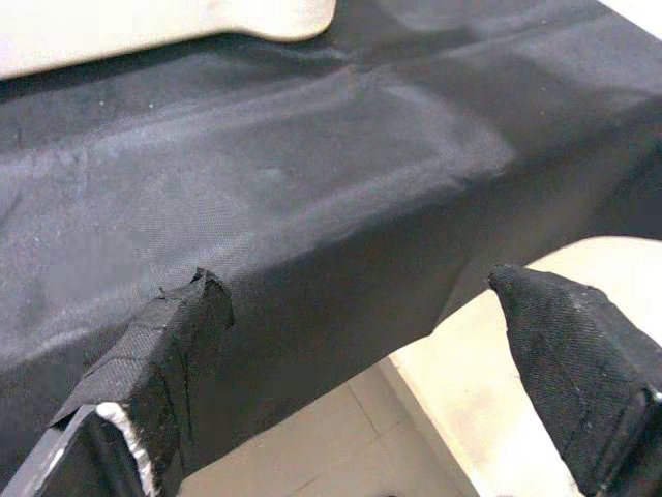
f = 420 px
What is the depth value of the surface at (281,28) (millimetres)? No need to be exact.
234 millimeters
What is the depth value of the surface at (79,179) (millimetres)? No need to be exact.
163 millimeters
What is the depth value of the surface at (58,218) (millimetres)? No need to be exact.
152 millimeters
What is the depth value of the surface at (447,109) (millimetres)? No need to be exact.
221 millimeters
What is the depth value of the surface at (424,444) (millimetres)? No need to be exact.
782 millimeters
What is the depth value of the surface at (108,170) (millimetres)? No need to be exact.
168 millimeters
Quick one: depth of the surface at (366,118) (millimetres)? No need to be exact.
209 millimeters
